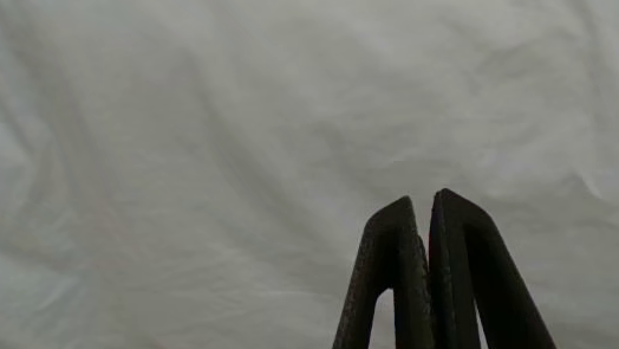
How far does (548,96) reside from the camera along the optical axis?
0.39 meters

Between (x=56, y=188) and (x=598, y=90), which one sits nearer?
(x=598, y=90)

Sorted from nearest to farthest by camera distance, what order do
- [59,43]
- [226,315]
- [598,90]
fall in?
[598,90], [59,43], [226,315]

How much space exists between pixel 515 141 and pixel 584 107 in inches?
1.49

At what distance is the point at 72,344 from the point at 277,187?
198mm

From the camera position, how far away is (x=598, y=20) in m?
0.39

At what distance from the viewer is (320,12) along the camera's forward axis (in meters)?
0.40

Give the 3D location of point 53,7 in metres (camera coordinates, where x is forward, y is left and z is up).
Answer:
(0.412, 0.128, 0.083)

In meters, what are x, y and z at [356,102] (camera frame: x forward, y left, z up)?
(0.398, -0.024, 0.036)

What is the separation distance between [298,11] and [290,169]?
0.08 metres

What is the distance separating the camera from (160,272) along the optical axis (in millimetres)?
453

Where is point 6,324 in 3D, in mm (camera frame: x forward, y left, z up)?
(498, 191, -96)

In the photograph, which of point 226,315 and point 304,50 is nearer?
point 304,50

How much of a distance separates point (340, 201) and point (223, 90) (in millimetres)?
83

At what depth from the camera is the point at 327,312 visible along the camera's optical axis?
17.47 inches

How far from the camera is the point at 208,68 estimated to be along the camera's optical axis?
1.326 feet

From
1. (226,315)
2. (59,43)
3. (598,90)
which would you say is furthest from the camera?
(226,315)

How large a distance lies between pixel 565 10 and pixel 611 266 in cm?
13.7

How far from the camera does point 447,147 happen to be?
0.40 metres

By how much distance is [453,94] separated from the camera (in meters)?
0.40

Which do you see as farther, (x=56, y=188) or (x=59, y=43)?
(x=56, y=188)

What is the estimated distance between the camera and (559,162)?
1.302 ft
